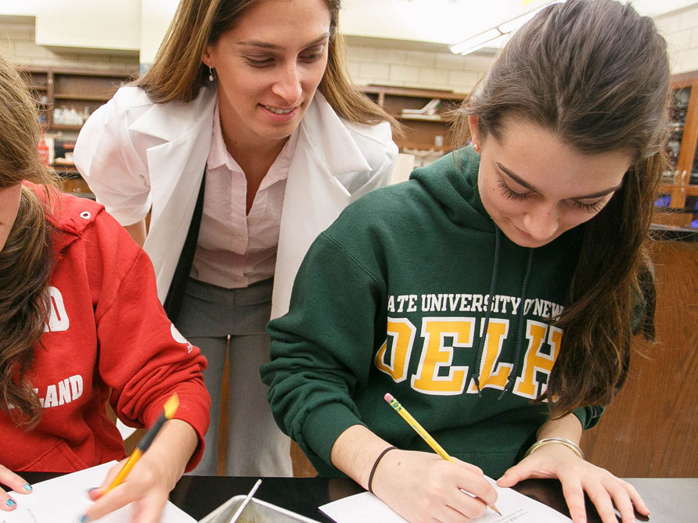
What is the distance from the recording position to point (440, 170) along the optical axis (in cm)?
102

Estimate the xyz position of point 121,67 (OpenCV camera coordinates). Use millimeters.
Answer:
(-2556, -2188, 6420)

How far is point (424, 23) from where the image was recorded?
19.9 feet

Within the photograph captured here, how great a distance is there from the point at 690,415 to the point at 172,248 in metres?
1.78

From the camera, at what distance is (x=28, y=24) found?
609cm

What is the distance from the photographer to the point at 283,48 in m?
1.07

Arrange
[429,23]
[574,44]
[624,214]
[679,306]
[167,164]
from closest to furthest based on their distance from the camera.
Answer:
[574,44]
[624,214]
[167,164]
[679,306]
[429,23]

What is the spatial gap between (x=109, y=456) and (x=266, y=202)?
0.65 metres

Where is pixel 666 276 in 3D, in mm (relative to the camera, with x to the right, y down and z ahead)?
(932, 45, 1983)

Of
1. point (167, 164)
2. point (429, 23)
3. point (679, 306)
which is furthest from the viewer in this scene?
point (429, 23)

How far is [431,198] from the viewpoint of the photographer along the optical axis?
0.99 m

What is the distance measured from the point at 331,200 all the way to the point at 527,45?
55 cm

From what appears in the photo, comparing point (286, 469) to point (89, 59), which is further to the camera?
point (89, 59)

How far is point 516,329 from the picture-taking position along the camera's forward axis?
38.7 inches

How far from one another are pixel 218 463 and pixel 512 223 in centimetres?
125

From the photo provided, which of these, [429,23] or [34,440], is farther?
[429,23]

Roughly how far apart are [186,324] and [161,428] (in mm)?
753

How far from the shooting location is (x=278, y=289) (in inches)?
50.7

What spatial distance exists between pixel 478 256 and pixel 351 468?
39cm

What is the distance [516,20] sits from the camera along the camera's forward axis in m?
4.96

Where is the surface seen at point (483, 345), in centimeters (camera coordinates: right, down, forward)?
(20, 13, 96)

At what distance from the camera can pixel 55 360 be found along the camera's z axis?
783 millimetres

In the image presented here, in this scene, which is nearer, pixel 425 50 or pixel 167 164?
pixel 167 164
